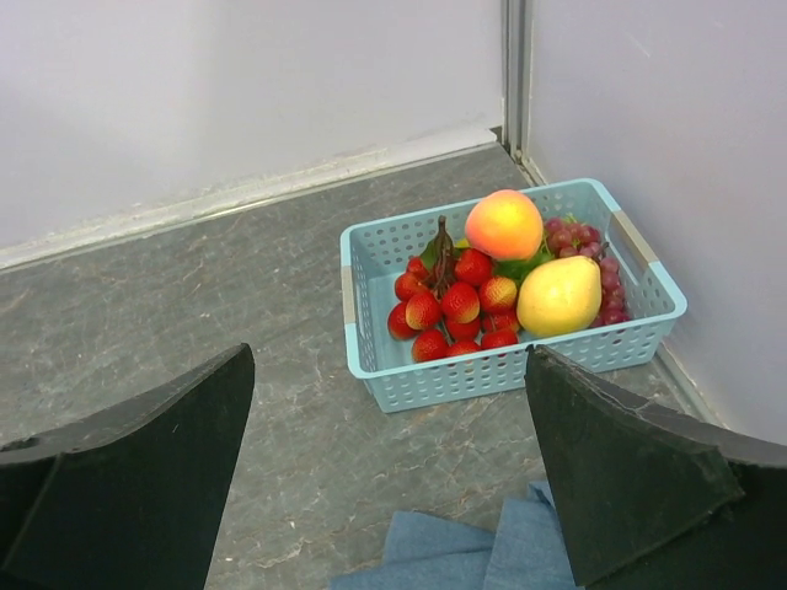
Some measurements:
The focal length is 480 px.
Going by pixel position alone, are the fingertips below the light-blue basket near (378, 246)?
yes
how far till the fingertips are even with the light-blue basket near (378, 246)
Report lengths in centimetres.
32.2
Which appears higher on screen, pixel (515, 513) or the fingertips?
the fingertips
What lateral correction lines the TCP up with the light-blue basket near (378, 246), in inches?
left by 0.6
